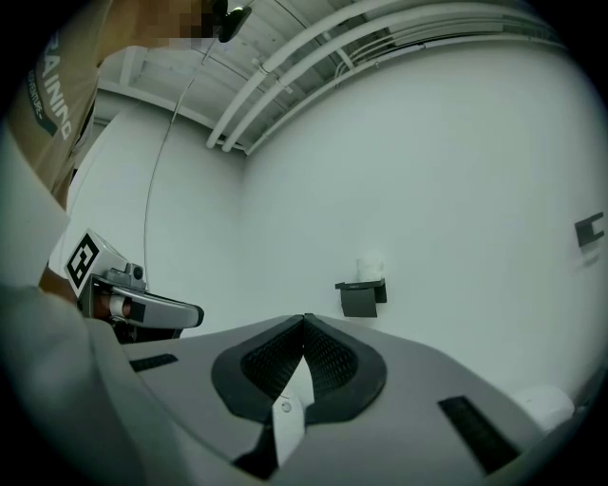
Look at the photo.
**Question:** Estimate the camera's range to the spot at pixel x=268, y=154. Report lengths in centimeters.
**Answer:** 122.1

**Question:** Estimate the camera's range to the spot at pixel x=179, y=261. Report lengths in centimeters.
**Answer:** 85.4

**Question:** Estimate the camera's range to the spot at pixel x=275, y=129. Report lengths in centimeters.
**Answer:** 114.6

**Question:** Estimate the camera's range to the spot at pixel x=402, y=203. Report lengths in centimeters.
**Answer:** 50.0

